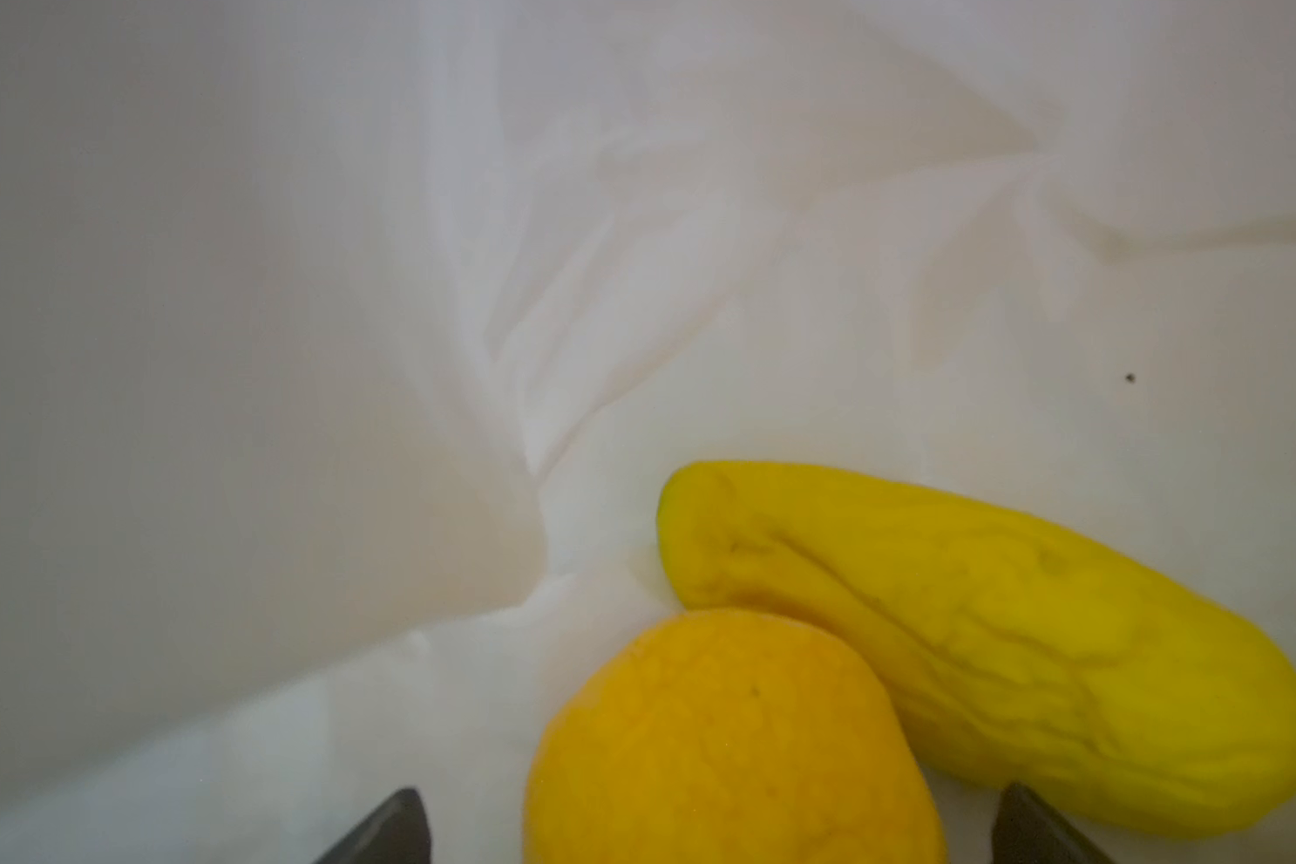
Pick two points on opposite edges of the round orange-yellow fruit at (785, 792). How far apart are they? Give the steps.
Actual size ≈ 6.6 cm
Endpoints: (525, 792), (930, 792)
Apparent size = 930 - 525 = 405 px
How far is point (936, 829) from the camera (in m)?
0.089
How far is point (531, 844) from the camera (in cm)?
9.4
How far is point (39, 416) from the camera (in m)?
0.275
